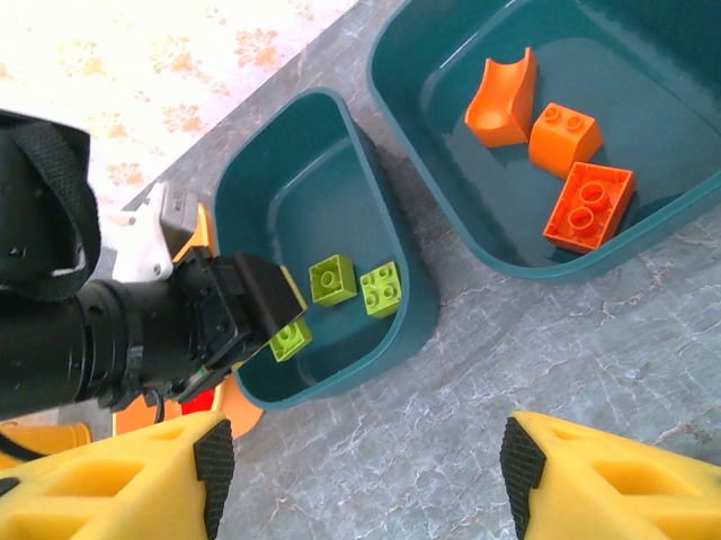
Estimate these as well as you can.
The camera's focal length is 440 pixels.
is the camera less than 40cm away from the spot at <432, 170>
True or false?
True.
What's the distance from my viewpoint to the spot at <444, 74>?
~36.2cm.
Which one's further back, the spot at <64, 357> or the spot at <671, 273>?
The spot at <671, 273>.
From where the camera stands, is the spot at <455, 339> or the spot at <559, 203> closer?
The spot at <559, 203>.
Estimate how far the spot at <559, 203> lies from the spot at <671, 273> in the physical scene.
~7.0cm.
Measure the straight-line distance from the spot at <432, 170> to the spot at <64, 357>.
~21.9cm.
